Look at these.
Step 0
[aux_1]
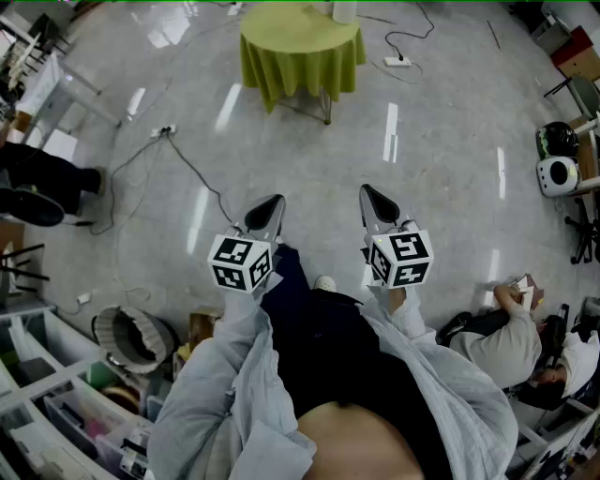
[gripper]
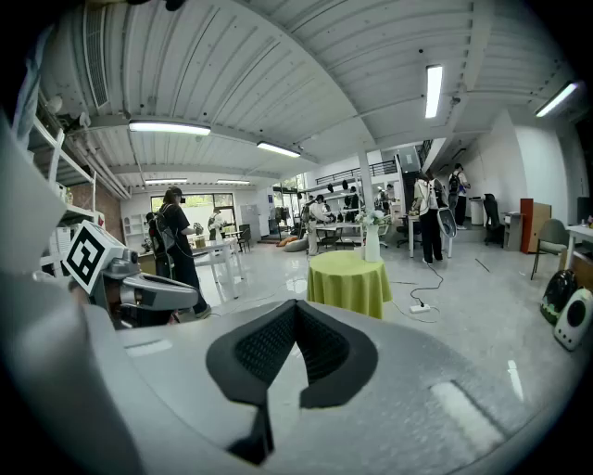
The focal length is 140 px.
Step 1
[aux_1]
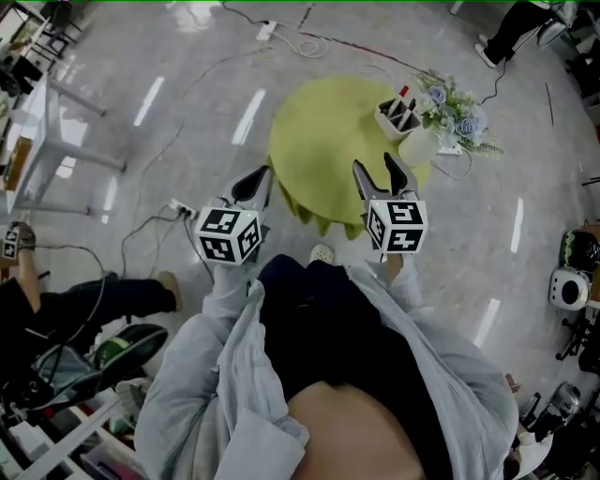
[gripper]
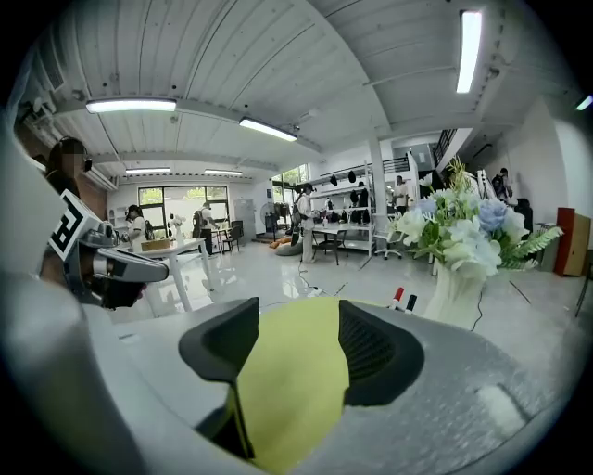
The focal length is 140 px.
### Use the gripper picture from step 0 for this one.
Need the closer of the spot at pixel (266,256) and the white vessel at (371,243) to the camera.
The white vessel at (371,243)

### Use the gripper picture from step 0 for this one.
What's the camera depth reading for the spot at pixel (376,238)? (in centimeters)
78cm

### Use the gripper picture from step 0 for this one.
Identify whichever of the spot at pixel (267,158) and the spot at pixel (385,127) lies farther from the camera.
The spot at pixel (267,158)

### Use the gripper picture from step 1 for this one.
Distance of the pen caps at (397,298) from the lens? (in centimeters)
29cm

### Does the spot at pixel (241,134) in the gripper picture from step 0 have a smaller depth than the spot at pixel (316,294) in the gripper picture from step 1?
No

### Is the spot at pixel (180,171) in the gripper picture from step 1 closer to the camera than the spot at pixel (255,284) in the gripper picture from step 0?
No

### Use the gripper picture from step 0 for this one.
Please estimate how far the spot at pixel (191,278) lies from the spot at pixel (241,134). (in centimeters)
262cm

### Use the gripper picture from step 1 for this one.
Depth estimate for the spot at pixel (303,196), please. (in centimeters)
243cm

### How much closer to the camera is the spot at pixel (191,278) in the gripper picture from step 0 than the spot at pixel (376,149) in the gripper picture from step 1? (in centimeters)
123cm

